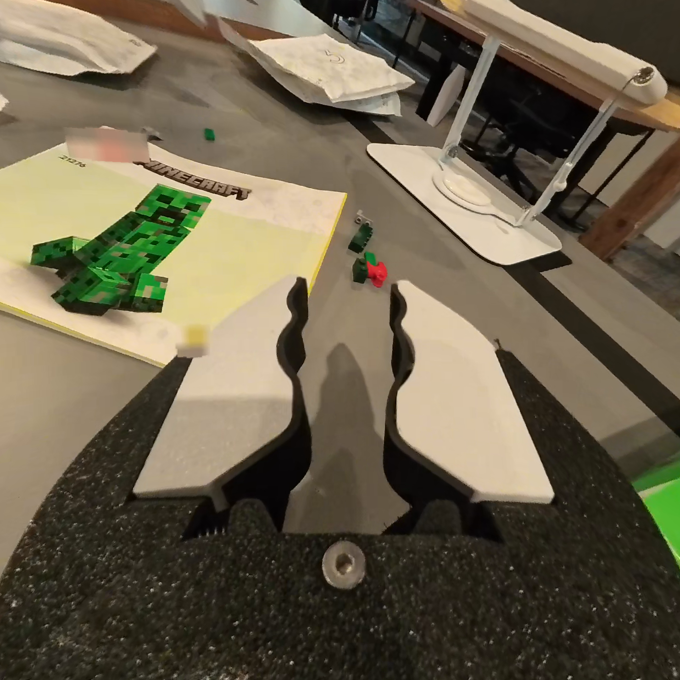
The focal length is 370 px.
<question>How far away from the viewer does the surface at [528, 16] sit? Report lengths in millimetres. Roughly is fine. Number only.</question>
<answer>289</answer>
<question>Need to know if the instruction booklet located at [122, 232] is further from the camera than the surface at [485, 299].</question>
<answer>No.</answer>
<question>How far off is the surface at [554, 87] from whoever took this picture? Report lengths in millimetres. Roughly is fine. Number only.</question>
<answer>1342</answer>
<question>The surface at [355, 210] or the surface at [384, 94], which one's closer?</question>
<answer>surface at [355, 210]</answer>
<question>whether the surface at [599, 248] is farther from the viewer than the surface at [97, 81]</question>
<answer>Yes.</answer>
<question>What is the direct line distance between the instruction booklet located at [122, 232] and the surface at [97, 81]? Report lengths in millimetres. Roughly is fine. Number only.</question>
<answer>222</answer>
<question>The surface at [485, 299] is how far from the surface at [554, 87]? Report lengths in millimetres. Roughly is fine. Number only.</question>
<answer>1582</answer>
